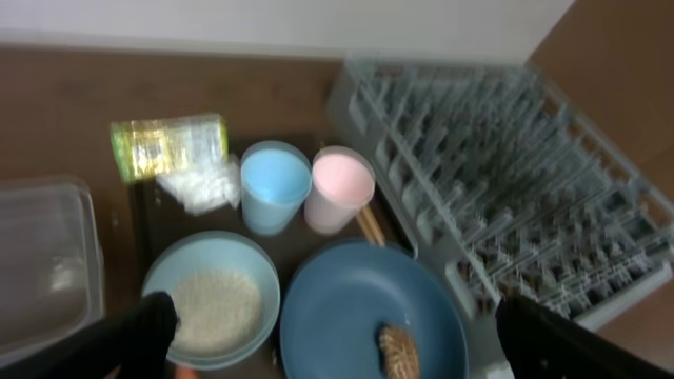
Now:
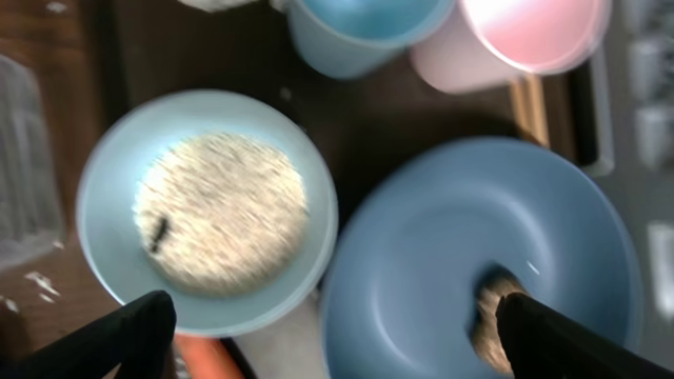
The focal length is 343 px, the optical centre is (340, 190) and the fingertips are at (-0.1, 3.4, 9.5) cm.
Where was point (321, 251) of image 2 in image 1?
[272, 315]
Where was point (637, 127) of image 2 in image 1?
[418, 229]
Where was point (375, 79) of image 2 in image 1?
[289, 230]
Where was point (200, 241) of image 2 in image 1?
[200, 330]
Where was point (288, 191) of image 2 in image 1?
[250, 295]
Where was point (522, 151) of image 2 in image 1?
[372, 249]
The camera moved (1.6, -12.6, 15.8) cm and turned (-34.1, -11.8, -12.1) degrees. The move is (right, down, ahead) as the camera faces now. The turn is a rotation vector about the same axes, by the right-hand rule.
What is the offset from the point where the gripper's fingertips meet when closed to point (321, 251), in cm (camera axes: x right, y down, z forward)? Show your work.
Same point in image 1: (272, 315)
Lens distortion: small
Corrected for the turn = (272, 315) rotated by (34.1, 11.8, 12.1) degrees = (344, 95)
Shift in y = 95 - 251 = -156 px
Pixels from centre = 95 - 190 = -95 px
Depth = (focal length * move down - pixels from centre * move ahead) / shift = (343 * (-12.6) - (-95) * 15.8) / (-156) = (-4321.8 - (-1501)) / (-156) = -2820.8 / (-156) = 18.1 cm
Right of the camera = (x - centre x) * depth / focal length = (321 - 340) * 18.1 / 343 = -1.0 cm
Down from the camera = (y - centre y) * depth / focal length = (251 - 190) * 18.1 / 343 = 3.2 cm
Offset = (right, down, depth) - fingertips = (-1.0, 3.2, 18.1) - (-0.1, 3.4, 9.5) = (-0.9, -0.2, 8.6) cm
Would the fingertips close on that exact spot? no
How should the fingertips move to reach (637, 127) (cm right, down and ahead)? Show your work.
Same point in image 1: (418, 229)
Lens distortion: small
Corrected for the turn = (418, 229) rotated by (34.1, 11.8, 12.1) degrees = (524, 35)
Shift in x = 524 - 637 = -113 px
Pixels from centre = 524 - 340 = 184 px
Depth = (focal length * move right - pixels from centre * move ahead) / shift = (343 * 1.6 - 184 * 15.8) / (-113) = (548.8 - 2907.2) / (-113) = -2358.4 / (-113) = 20.9 cm
Right of the camera ~ 18.4 cm
Down from the camera ~ -3.9 cm
Offset = (right, down, depth) - fingertips = (18.4, -3.9, 20.9) - (-0.1, 3.4, 9.5) = (18.5, -7.3, 11.4) cm
Would the fingertips close on that exact spot? no
